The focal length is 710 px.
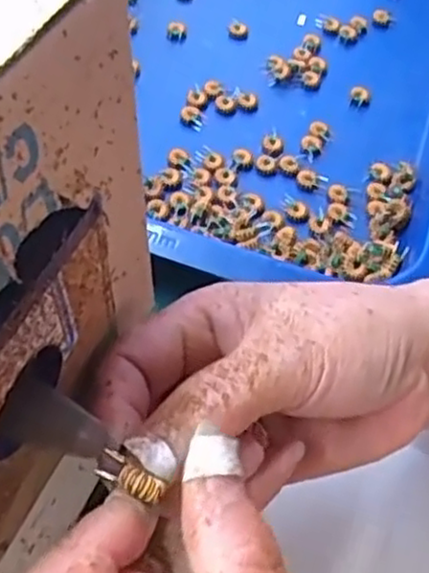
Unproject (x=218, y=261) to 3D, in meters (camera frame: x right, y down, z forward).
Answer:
(0.003, -0.013, 0.345)

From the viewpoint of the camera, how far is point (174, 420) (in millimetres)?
207

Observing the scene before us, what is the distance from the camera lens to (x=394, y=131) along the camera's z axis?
0.44m

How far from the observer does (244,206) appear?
40.5 cm

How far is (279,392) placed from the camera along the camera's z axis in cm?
21.6

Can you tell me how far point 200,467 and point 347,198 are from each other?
0.877ft

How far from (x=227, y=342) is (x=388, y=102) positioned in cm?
28.2

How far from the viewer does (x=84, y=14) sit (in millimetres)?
158

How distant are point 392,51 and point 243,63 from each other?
0.11 metres

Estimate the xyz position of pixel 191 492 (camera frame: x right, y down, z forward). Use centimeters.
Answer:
(-0.5, 4.9, 17.4)

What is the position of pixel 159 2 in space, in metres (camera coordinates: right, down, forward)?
(-0.039, -0.205, 0.504)

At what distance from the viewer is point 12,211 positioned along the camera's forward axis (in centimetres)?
16.4

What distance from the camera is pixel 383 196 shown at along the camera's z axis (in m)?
0.41

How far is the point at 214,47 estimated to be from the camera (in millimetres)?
486

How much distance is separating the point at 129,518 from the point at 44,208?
80 millimetres

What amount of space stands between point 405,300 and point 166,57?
290 millimetres

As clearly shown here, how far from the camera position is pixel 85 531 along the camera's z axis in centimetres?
17.6
